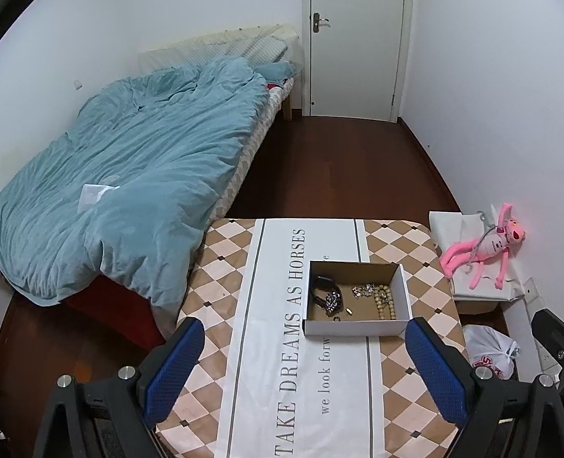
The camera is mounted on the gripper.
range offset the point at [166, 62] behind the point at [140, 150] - 1028 millimetres
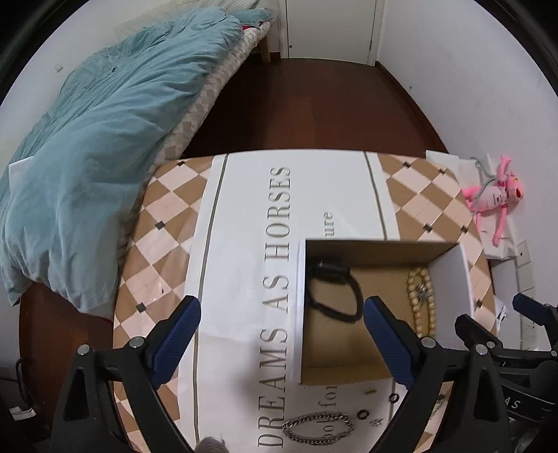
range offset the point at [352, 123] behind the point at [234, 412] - 839 millimetres
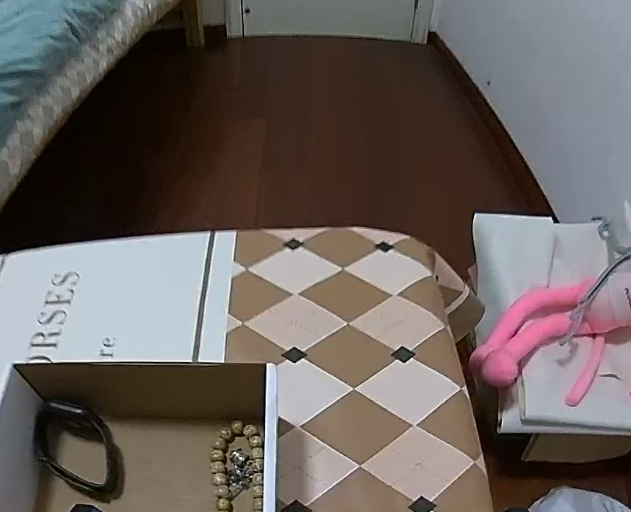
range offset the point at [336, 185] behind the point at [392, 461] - 957 millimetres
